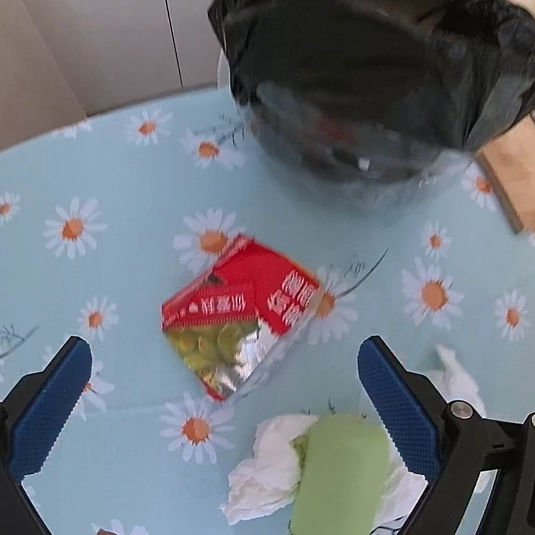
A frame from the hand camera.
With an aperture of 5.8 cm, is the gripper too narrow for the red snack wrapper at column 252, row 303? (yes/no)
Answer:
Yes
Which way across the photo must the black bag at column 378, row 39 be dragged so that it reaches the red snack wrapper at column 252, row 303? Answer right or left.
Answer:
Left
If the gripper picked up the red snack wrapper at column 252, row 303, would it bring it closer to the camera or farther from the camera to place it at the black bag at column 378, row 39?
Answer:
Closer
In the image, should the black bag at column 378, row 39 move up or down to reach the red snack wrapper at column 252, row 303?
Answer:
Down
